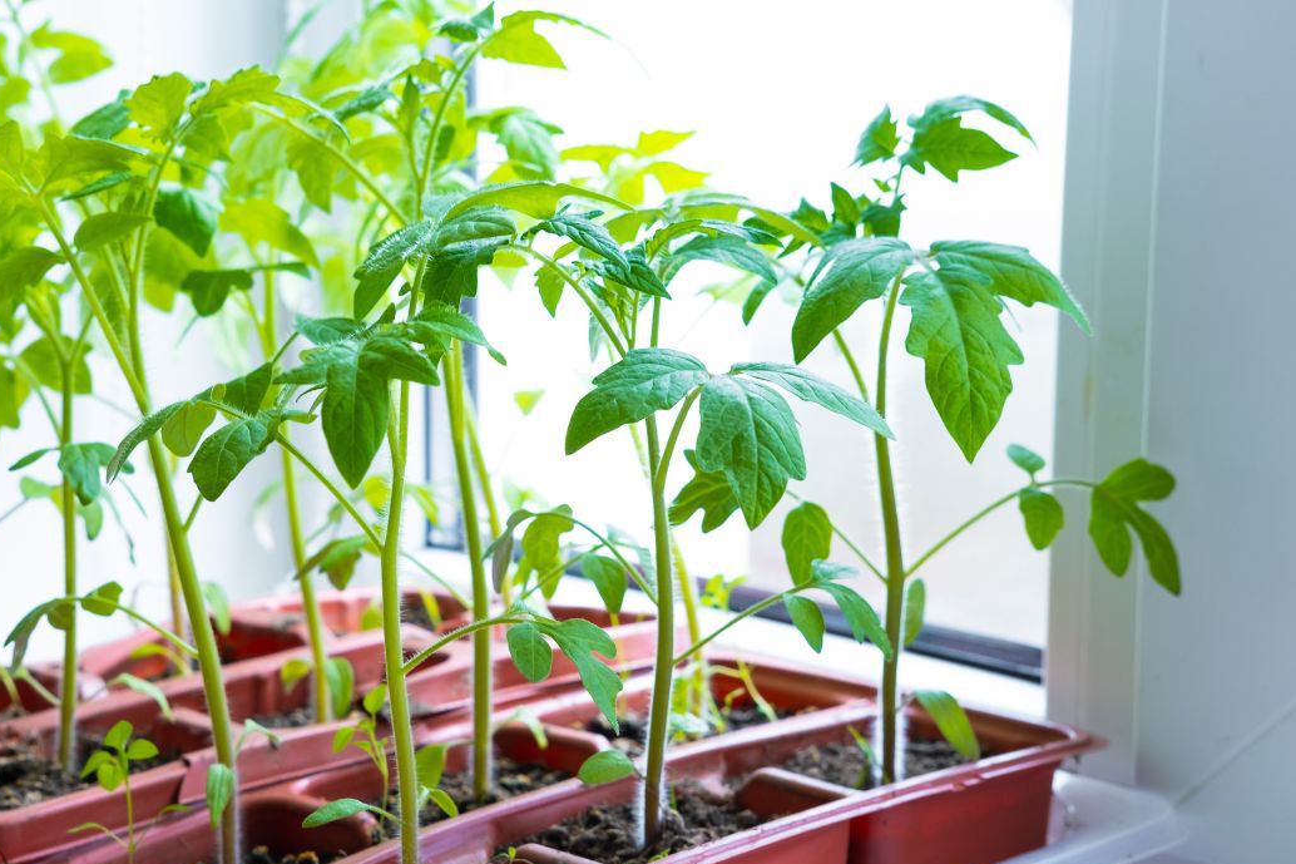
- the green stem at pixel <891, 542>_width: 0.005m
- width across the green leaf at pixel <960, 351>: 0.026m
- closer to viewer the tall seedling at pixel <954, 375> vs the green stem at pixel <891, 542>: The tall seedling
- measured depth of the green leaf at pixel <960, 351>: 0.554m
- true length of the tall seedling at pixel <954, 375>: 0.174m
